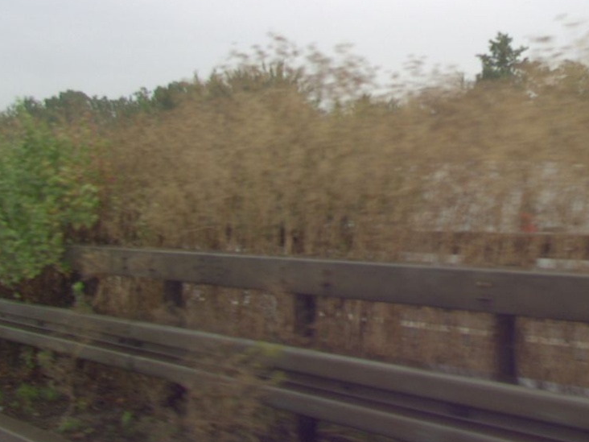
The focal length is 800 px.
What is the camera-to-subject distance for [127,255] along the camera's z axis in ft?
18.2

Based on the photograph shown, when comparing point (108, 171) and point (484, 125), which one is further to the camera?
point (108, 171)

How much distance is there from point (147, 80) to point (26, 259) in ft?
6.11

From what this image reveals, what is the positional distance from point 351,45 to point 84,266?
8.10 ft

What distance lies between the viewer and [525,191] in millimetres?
3438

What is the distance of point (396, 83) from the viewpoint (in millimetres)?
5637

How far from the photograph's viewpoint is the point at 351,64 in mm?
4746

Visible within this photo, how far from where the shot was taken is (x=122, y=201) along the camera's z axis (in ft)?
21.3

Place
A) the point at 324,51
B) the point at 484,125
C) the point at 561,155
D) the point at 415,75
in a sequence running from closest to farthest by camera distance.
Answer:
the point at 561,155 → the point at 484,125 → the point at 324,51 → the point at 415,75

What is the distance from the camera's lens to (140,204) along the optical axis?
618 centimetres

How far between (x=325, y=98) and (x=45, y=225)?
7.64 feet

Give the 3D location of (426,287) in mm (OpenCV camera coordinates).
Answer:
(1038, 502, 6168)

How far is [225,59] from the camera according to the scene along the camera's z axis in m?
6.66

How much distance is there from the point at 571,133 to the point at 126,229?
357 centimetres

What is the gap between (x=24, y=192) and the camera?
6.65 meters

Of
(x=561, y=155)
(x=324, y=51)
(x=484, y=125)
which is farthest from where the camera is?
(x=324, y=51)

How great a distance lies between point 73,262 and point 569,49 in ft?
12.5

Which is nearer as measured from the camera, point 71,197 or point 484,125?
point 484,125

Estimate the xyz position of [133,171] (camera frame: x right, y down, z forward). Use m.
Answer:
(-1.22, -0.37, 6.54)

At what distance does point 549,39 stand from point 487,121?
0.81 meters

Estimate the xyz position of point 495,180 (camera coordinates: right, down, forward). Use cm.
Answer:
(89, -17, 345)

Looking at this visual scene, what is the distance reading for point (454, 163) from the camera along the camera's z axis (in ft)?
11.7

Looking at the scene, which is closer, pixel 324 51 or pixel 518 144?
pixel 518 144
